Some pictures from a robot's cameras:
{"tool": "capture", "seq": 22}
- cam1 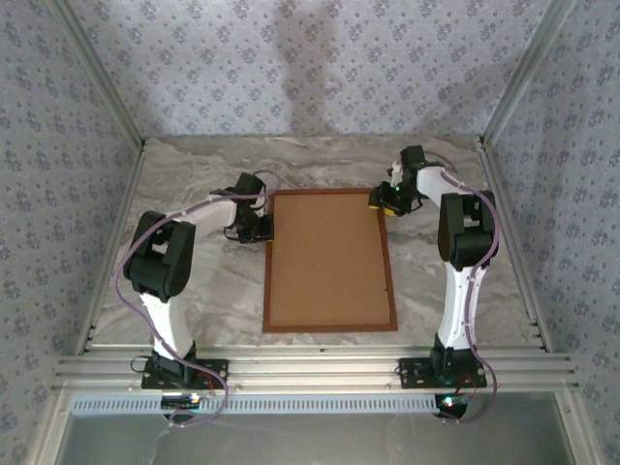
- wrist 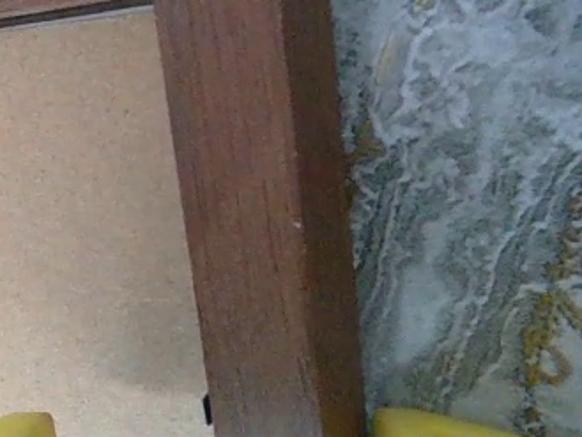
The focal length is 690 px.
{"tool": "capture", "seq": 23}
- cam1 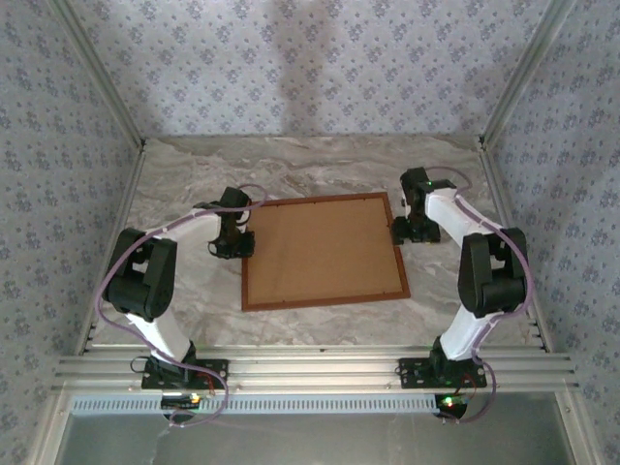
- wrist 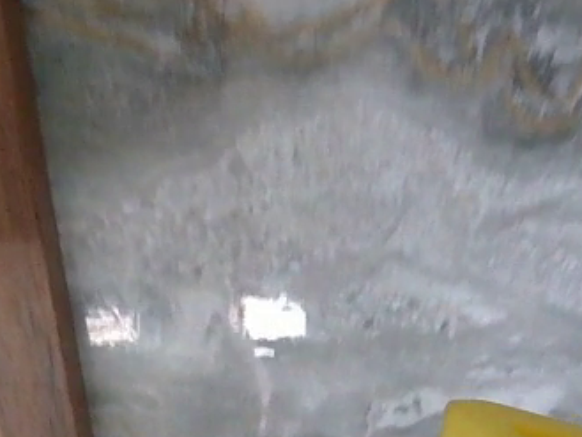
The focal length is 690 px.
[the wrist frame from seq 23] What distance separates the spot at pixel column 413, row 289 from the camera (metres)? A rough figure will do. 0.15 meters
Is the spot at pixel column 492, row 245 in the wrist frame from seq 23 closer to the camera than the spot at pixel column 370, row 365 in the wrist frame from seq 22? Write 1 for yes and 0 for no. 0
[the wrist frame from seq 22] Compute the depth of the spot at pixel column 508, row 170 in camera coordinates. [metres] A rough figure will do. 0.08 meters
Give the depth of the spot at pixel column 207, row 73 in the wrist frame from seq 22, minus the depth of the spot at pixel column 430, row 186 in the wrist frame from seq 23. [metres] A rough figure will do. -0.06 meters
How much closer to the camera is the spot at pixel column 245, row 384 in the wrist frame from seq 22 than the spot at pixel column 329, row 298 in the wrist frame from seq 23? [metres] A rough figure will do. 0.06 meters
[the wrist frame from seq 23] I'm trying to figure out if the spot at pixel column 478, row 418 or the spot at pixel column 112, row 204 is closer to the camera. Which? the spot at pixel column 478, row 418
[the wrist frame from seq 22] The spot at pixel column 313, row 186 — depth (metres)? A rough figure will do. 0.08 meters
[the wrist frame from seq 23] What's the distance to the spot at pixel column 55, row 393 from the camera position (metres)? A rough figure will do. 0.13 meters
